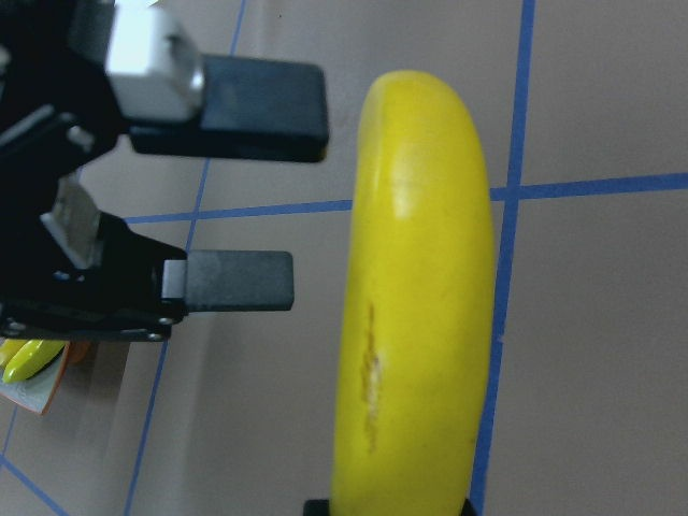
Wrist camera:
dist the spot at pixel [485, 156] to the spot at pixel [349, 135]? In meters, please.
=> 0.147 m.
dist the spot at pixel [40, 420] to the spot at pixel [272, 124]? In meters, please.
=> 0.833 m.
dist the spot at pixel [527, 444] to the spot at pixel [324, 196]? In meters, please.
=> 0.277 m.
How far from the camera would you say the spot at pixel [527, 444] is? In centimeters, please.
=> 30.8 cm.
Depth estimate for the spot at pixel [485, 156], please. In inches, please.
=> 14.8 in.
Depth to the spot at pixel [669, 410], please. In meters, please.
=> 0.266 m.
